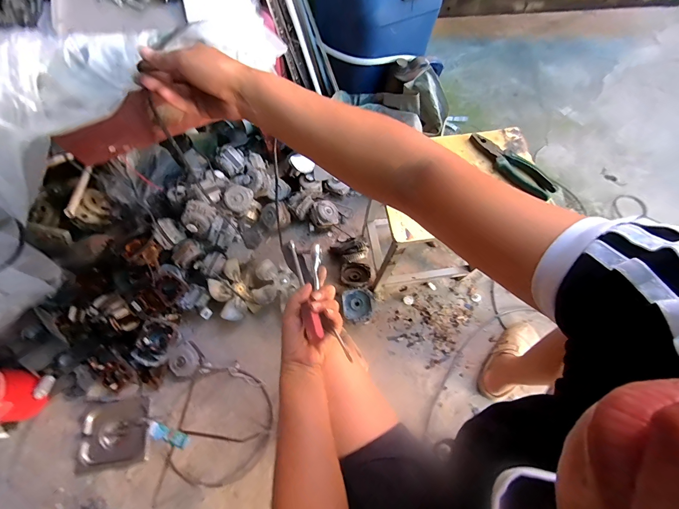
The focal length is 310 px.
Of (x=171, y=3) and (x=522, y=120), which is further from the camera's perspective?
(x=522, y=120)

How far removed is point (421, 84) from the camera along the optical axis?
3.358 ft

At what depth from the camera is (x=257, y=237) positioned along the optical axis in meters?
1.056

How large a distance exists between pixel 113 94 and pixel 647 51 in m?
2.249

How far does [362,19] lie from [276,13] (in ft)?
0.908

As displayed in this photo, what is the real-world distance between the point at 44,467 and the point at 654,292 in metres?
1.237

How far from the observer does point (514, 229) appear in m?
0.244

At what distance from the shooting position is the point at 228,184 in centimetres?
102.9

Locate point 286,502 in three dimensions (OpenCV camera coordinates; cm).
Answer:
(-5.2, 24.4, 30.6)

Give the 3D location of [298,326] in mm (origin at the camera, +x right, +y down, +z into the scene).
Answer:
(-56, 99, 423)

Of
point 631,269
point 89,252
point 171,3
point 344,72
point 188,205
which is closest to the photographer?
point 631,269

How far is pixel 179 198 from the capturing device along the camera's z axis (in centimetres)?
95.0

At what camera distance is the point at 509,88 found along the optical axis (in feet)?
4.668

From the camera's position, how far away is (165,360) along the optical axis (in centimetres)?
85.9

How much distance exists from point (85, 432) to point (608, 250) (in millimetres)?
1151

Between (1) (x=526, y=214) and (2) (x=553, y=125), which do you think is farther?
(2) (x=553, y=125)

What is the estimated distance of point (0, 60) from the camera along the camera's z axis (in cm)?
37.2

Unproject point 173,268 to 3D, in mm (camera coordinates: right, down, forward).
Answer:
(-505, 43, 948)

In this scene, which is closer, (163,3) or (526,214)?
(526,214)

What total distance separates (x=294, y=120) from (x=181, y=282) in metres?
0.780

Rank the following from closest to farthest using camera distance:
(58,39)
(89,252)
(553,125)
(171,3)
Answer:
1. (58,39)
2. (171,3)
3. (89,252)
4. (553,125)

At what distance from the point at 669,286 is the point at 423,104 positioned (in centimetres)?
101.2

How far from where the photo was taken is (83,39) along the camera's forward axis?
1.328 feet
